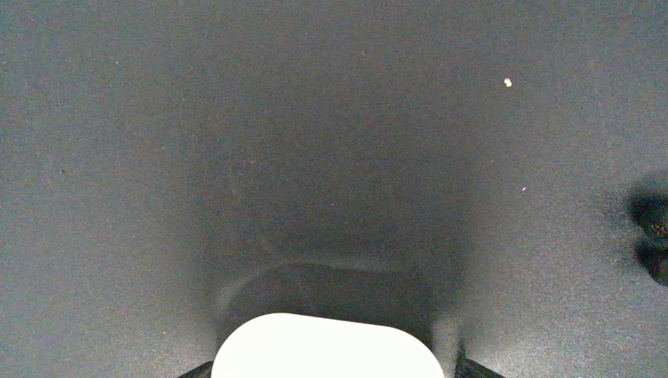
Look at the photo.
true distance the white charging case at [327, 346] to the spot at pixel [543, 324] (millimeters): 69
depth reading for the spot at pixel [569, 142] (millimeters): 99
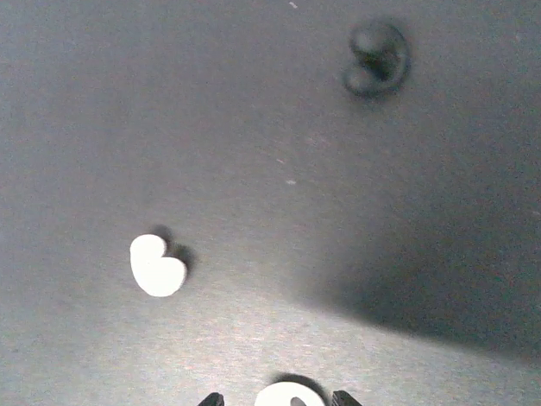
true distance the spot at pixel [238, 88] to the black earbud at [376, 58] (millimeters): 59
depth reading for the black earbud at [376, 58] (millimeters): 132
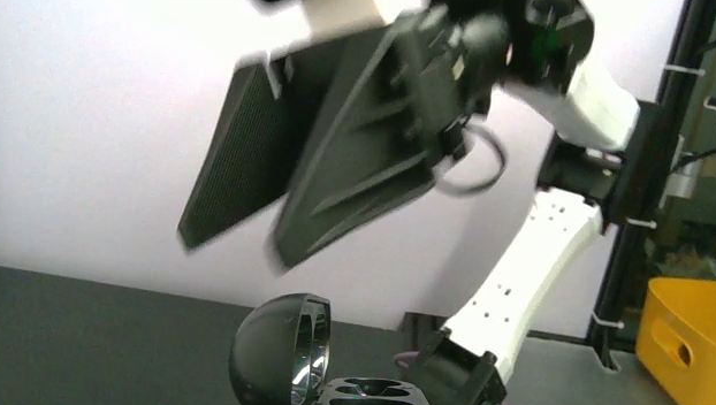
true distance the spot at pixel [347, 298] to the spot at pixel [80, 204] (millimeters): 445
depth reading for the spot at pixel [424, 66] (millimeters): 193
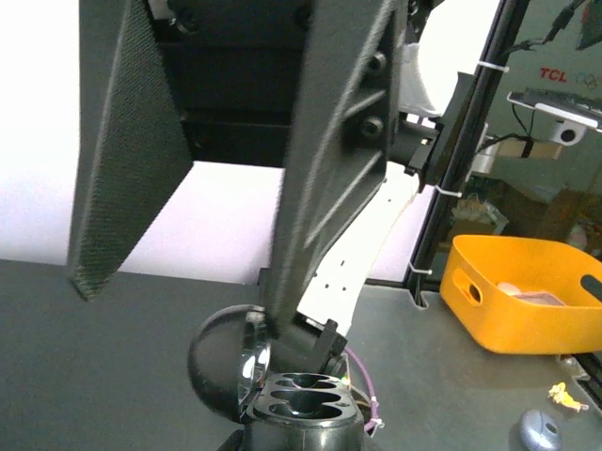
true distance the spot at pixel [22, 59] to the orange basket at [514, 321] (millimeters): 817
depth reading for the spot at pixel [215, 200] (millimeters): 697
